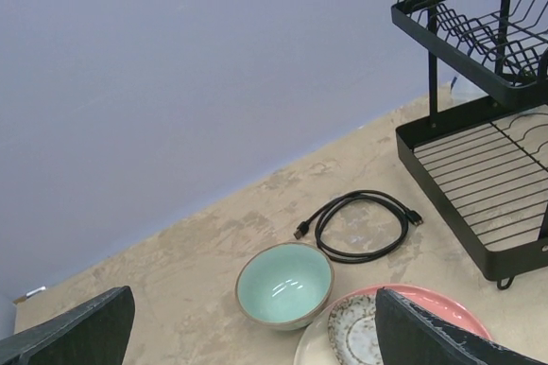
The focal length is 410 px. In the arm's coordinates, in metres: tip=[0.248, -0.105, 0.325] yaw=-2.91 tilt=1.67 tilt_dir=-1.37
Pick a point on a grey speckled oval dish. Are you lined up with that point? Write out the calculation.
Grey speckled oval dish: pixel (351, 317)
Where the gripper would land if lowered straight down: below the picture
Error right in the picture ≈ 0.018 m
Error up in the picture ≈ 0.189 m
Picture right, in the arm's axes = (cos(yaw), sin(yaw)) = (cos(-2.91), sin(-2.91)) = (-0.973, -0.230)
Picture up, in the arm's axes = (-sin(yaw), cos(yaw)) = (0.230, -0.973)
Move = error right × picture right + error up × picture up = 0.018 × (-0.973, -0.230) + 0.189 × (0.230, -0.973) = (0.026, -0.188) m
New position = tip + move = (0.248, -0.105) + (0.026, -0.188) = (0.274, -0.293) m
Length of the move = √(0.026² + (-0.188)²) = 0.190 m
Lined up (within 0.02 m)? 0.190 ≥ 0.02, so no
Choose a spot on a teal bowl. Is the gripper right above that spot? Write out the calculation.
Teal bowl: pixel (285, 281)
Where the gripper would land if lowered straight down: below the picture
Error right in the picture ≈ -0.056 m
Error up in the picture ≈ 0.247 m
Picture right, in the arm's axes = (cos(yaw), sin(yaw)) = (cos(-2.91), sin(-2.91)) = (-0.973, -0.230)
Picture up, in the arm's axes = (-sin(yaw), cos(yaw)) = (0.230, -0.973)
Move = error right × picture right + error up × picture up = -0.056 × (-0.973, -0.230) + 0.247 × (0.230, -0.973) = (0.111, -0.227) m
New position = tip + move = (0.248, -0.105) + (0.111, -0.227) = (0.359, -0.332) m
Length of the move = √(0.111² + (-0.227)²) = 0.253 m
Lined up (within 0.02 m)? 0.253 ≥ 0.02, so no
